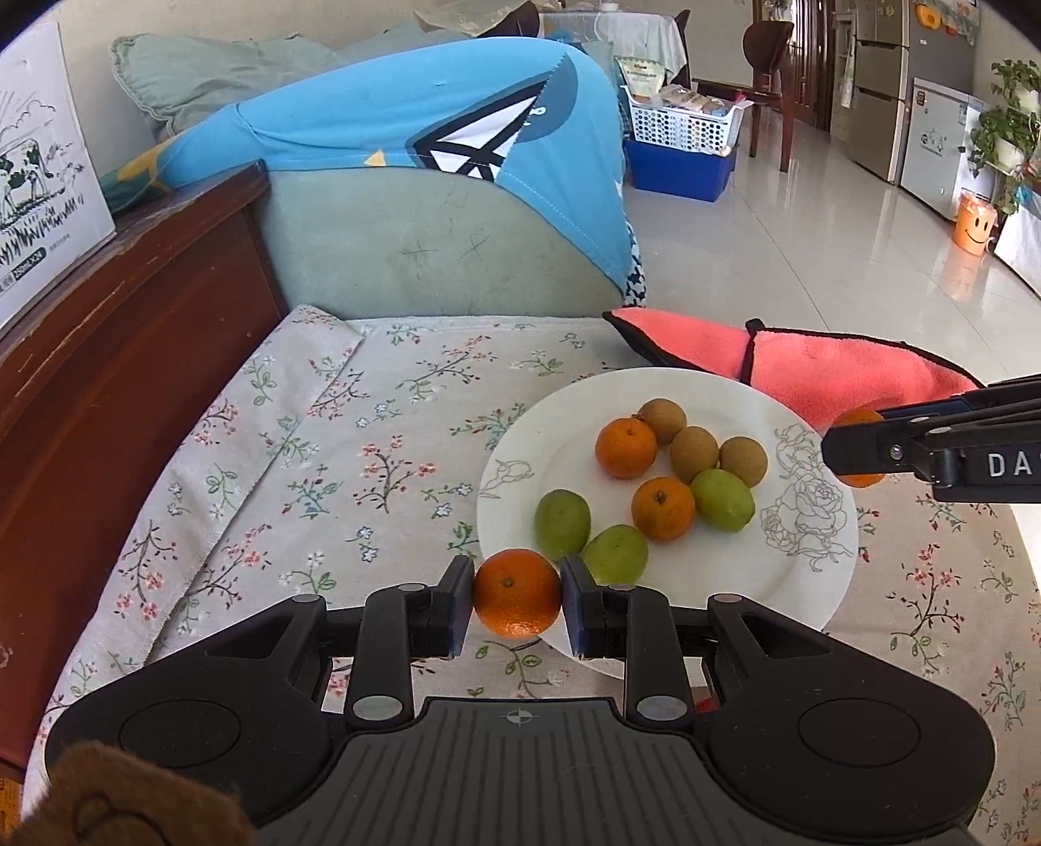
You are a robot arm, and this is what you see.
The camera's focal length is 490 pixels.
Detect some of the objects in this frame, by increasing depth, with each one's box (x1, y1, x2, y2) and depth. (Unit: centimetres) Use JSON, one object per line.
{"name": "green fruit", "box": [582, 525, 649, 585], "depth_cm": 20.6}
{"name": "white plate", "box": [477, 368, 858, 629], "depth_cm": 21.1}
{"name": "green fruit", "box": [691, 469, 755, 533], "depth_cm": 22.1}
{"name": "green fruit", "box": [535, 489, 591, 562], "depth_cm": 22.4}
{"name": "brown round fruit", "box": [719, 436, 768, 489], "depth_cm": 23.8}
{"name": "brown round fruit", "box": [669, 426, 719, 484], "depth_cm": 24.5}
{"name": "brown round fruit", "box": [636, 398, 687, 446], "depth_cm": 26.5}
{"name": "red cloth", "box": [604, 308, 982, 431], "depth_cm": 27.4}
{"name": "blue blanket", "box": [103, 38, 643, 301], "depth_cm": 28.7}
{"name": "white plastic basket", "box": [625, 87, 752, 156], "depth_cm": 132.3}
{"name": "blue storage box", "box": [625, 139, 737, 202], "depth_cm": 148.9}

